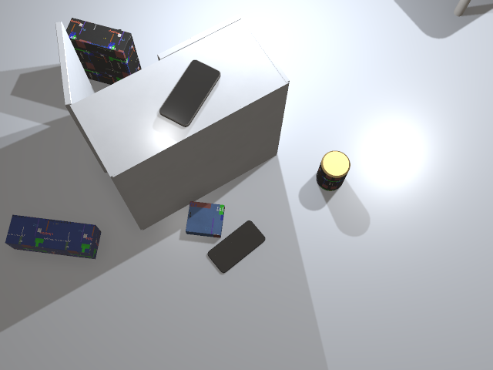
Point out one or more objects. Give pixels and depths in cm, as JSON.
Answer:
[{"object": "phone", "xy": [236, 246], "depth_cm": 152.0}]

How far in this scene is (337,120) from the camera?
65.11 inches

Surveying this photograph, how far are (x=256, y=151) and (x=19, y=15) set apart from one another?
0.852m

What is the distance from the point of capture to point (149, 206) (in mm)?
1416

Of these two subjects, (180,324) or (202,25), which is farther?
(202,25)

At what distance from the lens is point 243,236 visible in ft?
5.016

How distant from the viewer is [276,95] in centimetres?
126.7

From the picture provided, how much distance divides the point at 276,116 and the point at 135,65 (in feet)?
1.545

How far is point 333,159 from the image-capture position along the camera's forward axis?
1495mm

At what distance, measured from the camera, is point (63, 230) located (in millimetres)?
1464

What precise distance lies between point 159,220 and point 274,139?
36.4cm

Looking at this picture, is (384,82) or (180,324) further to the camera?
(384,82)

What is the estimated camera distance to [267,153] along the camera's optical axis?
156.4cm

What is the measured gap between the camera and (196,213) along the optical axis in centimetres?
152.5

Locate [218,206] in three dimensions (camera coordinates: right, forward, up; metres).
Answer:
(-0.073, 1.533, -0.055)

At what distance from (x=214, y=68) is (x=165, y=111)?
0.140 m

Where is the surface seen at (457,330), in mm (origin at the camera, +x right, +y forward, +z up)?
(524, 1466, -360)

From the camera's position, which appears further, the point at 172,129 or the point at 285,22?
the point at 285,22
